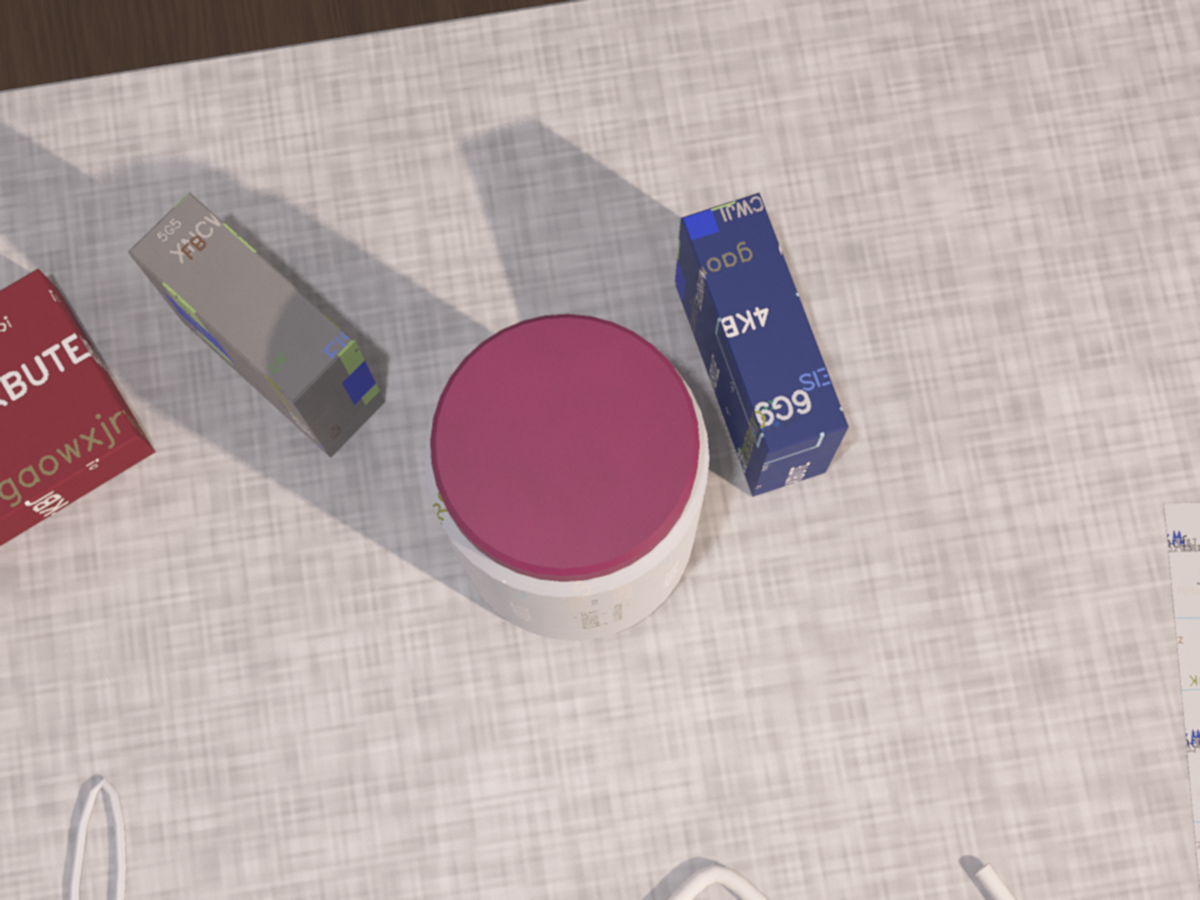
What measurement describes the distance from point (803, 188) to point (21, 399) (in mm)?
306

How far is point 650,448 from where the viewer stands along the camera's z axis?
53.9cm

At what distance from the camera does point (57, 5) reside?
170.0cm

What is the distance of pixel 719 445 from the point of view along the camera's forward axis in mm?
671

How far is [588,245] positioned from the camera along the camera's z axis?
69.0 cm

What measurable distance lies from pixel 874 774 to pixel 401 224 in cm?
27.5

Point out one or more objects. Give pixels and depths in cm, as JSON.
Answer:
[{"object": "jar", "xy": [568, 474], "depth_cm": 53.7}]

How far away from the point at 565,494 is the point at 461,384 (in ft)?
0.154

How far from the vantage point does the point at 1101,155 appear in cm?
69.7

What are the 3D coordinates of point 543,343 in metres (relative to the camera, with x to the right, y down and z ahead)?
(-0.017, -0.033, 0.547)

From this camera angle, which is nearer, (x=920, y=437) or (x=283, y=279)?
(x=283, y=279)

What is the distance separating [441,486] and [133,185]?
0.239 m

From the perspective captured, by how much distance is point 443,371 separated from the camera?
2.227 feet

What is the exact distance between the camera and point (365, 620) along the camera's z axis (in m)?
0.657

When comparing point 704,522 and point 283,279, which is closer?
point 283,279

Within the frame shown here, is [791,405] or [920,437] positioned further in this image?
[920,437]

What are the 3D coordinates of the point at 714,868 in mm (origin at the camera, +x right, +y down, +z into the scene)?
(40, 148, 629)

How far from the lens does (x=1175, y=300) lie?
682mm
